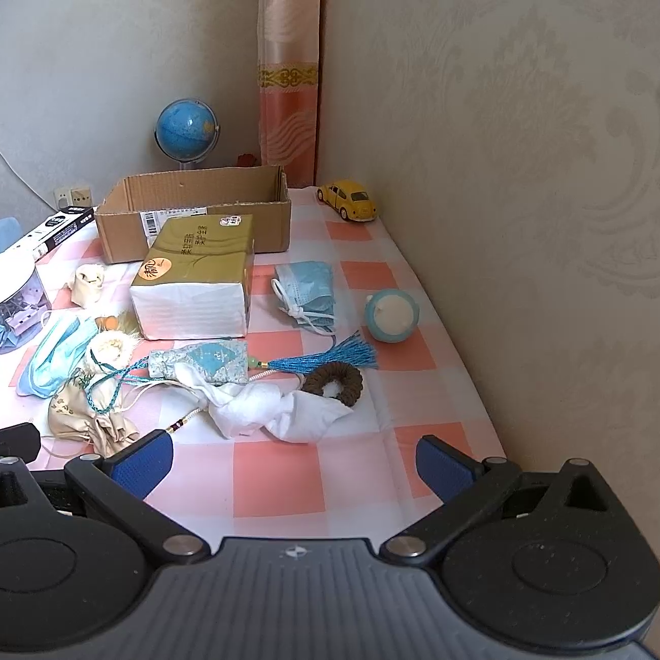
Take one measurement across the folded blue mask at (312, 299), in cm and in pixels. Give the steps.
True size ≈ 4.8 cm
Opposite edges: (279, 302), (334, 298)
Apparent size = √((334 - 279)² + (302 - 298)²) = 55 px
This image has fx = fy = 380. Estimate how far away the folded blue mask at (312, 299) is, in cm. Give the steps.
Depth = focal length · true size / apparent size = 380 · 4.8 / 55 = 33.2 cm
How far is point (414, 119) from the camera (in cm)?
37.0
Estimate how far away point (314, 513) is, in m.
0.213
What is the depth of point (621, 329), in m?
0.148
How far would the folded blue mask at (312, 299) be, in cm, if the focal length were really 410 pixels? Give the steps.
Depth = focal length · true size / apparent size = 410 · 4.8 / 55 = 35.8 cm
